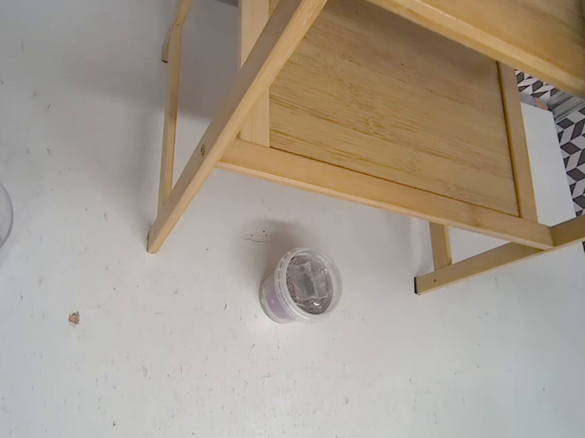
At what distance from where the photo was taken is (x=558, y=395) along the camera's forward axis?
67.0 centimetres

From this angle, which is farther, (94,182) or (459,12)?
(94,182)

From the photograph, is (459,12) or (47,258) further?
(47,258)

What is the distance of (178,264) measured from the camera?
438 mm

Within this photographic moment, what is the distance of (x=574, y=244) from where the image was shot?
41.6cm

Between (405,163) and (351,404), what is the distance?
25.3cm

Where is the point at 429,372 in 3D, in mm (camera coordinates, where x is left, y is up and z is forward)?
(-162, -178, 560)

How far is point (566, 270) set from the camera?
2.562 ft

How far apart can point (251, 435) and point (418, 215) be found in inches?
9.65

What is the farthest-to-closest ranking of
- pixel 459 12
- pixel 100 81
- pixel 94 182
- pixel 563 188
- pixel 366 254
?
pixel 563 188, pixel 366 254, pixel 100 81, pixel 94 182, pixel 459 12

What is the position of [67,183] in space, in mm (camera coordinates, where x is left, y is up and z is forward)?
(213, 30, 406)

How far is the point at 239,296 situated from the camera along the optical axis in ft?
1.514

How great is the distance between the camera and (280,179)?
0.311m

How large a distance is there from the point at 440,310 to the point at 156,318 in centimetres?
37.4

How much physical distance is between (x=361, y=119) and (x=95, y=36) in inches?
11.88

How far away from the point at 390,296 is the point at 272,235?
0.169 meters

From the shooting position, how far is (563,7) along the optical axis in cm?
27.5

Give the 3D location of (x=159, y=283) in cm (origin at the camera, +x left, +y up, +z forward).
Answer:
(13.0, -6.1, 42.0)

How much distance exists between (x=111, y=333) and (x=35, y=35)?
0.293 meters

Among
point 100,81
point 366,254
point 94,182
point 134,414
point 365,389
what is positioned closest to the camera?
point 134,414

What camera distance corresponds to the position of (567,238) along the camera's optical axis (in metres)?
0.422

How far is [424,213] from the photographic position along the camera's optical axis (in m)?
0.369

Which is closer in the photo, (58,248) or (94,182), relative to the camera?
(58,248)
